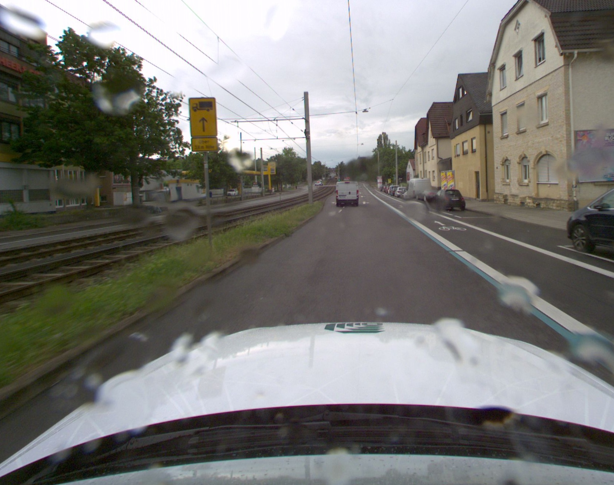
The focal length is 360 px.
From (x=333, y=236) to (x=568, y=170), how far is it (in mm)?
13102

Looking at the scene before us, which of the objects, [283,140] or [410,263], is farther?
[283,140]

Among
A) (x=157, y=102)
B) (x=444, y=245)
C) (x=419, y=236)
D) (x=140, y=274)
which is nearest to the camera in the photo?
(x=140, y=274)

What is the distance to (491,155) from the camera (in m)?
28.3

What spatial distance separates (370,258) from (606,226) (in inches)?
198

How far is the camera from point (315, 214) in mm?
21333

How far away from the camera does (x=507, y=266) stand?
262 inches

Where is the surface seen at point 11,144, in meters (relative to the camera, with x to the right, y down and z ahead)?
(-21.04, -7.18, 27.65)

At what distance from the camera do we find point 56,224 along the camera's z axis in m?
26.2

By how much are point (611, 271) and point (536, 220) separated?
33.8 ft

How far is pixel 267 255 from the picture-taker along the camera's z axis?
8.66m

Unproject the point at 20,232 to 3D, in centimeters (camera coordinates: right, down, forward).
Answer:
(-1610, -79, 2257)

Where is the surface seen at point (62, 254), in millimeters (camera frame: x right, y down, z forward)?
(-6687, 228, 10959)

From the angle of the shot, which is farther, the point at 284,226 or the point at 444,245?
the point at 284,226

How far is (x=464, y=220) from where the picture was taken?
52.1ft

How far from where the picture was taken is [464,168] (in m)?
33.8

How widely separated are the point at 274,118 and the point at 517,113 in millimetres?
18149

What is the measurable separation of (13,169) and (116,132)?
31.3 ft

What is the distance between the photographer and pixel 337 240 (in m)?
11.0

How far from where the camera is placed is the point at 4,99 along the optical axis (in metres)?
33.0

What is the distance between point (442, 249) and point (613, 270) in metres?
3.46

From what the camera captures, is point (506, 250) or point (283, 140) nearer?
point (506, 250)

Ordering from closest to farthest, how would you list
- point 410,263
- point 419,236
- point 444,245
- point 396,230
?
1. point 410,263
2. point 444,245
3. point 419,236
4. point 396,230
